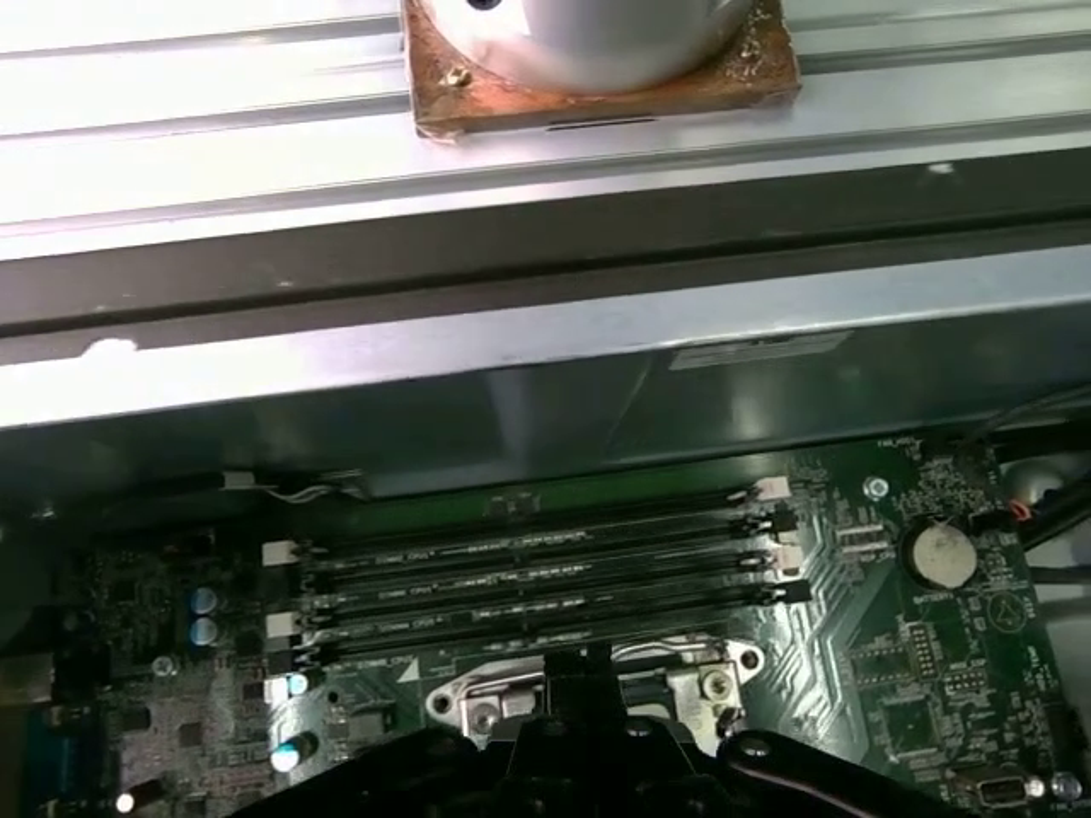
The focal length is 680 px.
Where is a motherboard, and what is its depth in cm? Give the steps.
Pixel: (831, 597)
Endpoints: (73, 629), (1042, 625)
Size in pixels = √((1042 - 73)² + (629 - 625)²) = 969 px
Actual size ≈ 29.8 cm
Distance = focal length · actual size / size in pixels = 680 · 29.8 / 969 = 20.9 cm
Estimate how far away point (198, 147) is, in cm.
27.0
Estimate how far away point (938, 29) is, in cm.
28.7
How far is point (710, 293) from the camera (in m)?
0.07
